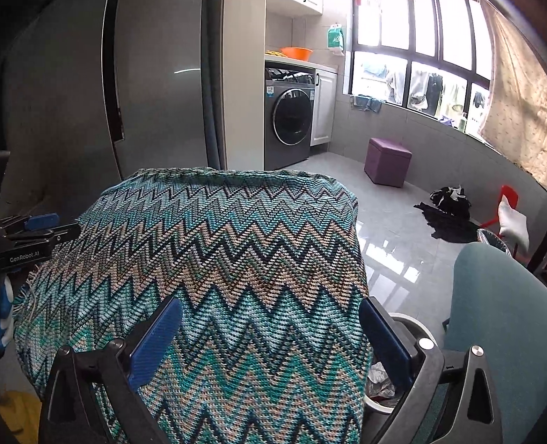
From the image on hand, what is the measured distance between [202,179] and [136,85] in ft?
2.477

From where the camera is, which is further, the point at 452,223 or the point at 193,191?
the point at 452,223

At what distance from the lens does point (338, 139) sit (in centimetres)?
212.9

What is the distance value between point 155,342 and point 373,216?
1381 mm

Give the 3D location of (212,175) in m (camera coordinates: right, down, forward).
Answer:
(-0.138, -0.106, 0.469)

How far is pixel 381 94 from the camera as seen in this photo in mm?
1718

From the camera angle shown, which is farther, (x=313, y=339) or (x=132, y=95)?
(x=132, y=95)

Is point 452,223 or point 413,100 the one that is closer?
point 452,223

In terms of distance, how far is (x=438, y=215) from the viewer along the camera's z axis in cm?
129.0

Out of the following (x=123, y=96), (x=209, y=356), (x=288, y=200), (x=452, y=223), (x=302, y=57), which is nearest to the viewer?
(x=209, y=356)

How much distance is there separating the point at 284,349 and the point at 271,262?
0.123 metres

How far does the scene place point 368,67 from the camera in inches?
65.06

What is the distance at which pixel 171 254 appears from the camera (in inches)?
11.50

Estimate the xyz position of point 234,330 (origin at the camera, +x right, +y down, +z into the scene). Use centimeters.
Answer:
(-4.1, 11.3, 20.4)

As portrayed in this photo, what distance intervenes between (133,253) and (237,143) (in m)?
1.106

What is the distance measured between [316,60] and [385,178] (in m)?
1.482

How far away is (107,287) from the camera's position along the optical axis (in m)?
0.229

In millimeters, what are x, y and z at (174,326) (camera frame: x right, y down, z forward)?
(-51, 54, 94)

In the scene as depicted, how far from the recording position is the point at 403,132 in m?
1.603

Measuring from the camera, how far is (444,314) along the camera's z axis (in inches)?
26.39

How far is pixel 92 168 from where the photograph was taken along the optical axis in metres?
0.724

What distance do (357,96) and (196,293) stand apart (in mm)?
2233

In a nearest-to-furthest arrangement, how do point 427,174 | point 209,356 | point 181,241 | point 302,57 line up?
point 209,356 → point 181,241 → point 302,57 → point 427,174
